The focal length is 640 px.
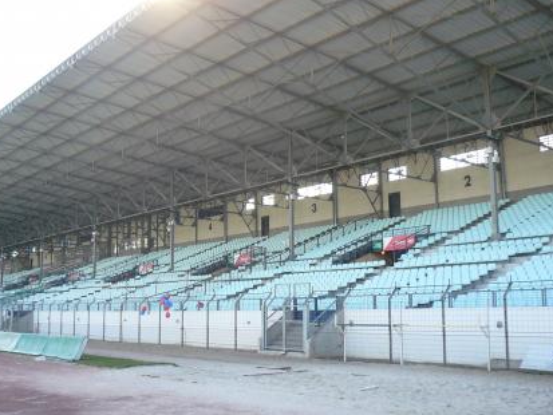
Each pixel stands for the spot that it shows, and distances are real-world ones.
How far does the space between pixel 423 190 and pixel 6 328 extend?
99.7ft

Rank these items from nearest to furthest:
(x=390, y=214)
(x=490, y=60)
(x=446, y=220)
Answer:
(x=490, y=60) < (x=446, y=220) < (x=390, y=214)

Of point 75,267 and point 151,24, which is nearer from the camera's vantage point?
point 151,24

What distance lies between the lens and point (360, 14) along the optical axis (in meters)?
24.2

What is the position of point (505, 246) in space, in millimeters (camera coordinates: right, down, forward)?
(9734, 1684, 27829)

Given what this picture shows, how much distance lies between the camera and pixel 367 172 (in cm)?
4482

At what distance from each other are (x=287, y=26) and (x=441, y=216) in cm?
1687

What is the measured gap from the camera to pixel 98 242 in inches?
2912

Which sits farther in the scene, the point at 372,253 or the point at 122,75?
the point at 372,253

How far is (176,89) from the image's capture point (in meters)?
30.8

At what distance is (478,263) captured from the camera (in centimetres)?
2662

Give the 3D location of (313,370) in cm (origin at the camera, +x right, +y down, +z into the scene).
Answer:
(118, 518, 2040)

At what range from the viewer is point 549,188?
3553 cm

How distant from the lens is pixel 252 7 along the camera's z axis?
23.5 meters

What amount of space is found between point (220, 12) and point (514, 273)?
47.7ft

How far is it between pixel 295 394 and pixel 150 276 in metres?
37.3

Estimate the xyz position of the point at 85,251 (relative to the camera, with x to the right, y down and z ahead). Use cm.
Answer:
(-2342, 533, 7638)

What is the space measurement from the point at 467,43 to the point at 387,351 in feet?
43.3

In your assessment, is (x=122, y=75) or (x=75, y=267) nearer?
(x=122, y=75)

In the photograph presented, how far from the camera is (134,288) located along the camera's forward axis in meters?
45.6

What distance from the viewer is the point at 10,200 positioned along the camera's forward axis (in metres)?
61.0

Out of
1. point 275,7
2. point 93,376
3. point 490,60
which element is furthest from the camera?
point 490,60

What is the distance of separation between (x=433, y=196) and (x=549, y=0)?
60.5 feet
